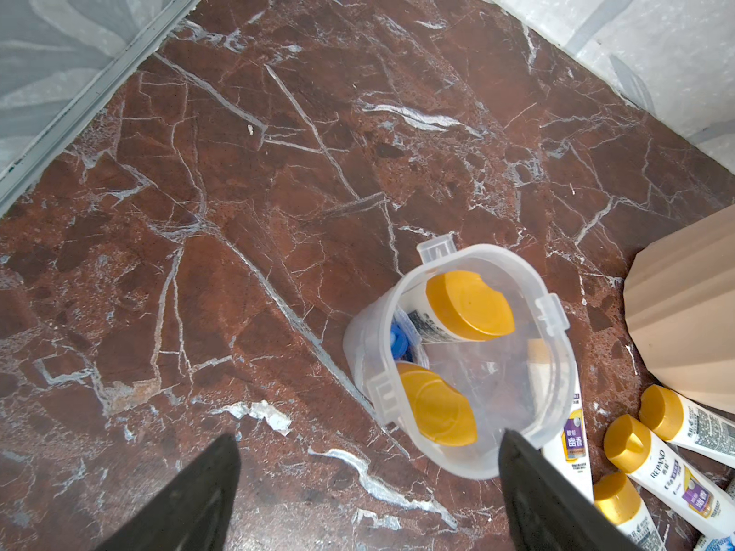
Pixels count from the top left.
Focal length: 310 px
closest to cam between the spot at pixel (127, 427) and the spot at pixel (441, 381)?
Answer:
The spot at pixel (441, 381).
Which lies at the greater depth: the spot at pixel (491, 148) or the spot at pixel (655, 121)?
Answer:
The spot at pixel (655, 121).
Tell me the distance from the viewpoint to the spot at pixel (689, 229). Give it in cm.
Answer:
27.9 cm.
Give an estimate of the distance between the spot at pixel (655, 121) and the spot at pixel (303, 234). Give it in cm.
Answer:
45.8 cm.
